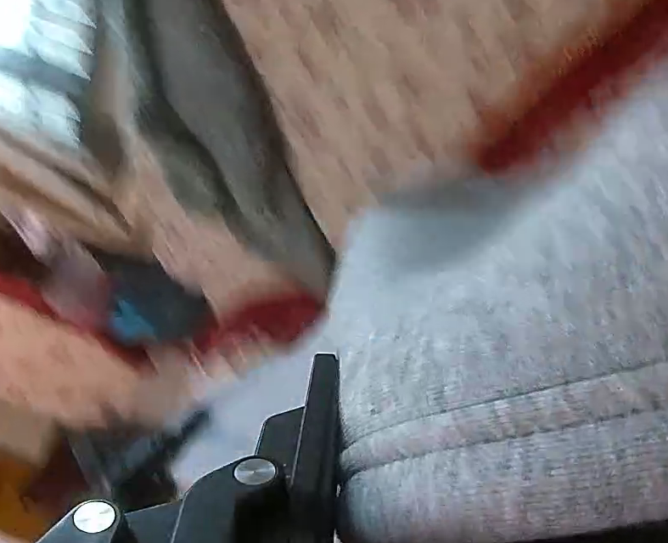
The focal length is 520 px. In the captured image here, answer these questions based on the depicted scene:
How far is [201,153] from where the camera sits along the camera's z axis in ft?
2.546

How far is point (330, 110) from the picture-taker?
0.641 m

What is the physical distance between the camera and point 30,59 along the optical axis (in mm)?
1307

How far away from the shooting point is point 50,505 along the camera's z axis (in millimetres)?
1493

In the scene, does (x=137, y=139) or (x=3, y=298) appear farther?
(x=3, y=298)

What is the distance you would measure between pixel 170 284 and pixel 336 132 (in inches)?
34.94

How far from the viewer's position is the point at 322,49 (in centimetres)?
59.0

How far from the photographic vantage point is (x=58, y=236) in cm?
129.3

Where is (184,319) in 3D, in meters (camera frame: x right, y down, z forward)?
(-0.413, 0.134, 1.398)

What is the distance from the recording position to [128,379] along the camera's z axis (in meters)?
1.724

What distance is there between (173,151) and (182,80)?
11.5 cm

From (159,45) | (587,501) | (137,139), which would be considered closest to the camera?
(587,501)

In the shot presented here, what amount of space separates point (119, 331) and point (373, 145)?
0.956 meters

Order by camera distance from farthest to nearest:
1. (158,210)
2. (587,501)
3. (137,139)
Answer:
(158,210) → (137,139) → (587,501)

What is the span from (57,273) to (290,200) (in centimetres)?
75.6

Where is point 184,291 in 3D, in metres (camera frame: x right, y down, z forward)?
(-0.413, 0.060, 1.403)

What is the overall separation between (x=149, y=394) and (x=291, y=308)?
3.687 feet

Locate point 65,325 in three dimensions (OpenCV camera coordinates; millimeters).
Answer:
(-903, 194, 1586)

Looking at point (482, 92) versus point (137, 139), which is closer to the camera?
point (482, 92)

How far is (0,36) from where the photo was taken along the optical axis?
1254mm

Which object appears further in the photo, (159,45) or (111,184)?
(111,184)

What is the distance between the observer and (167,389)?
69.69 inches

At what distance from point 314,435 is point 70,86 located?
5.301 ft
